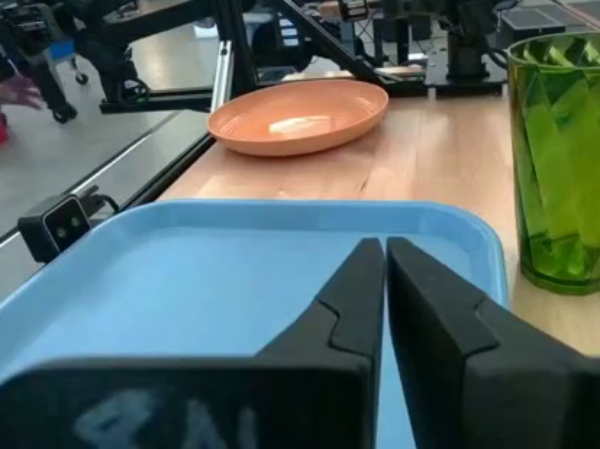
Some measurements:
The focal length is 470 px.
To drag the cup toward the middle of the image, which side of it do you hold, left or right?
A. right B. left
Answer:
B
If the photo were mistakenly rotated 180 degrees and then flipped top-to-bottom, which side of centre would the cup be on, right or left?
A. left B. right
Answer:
A
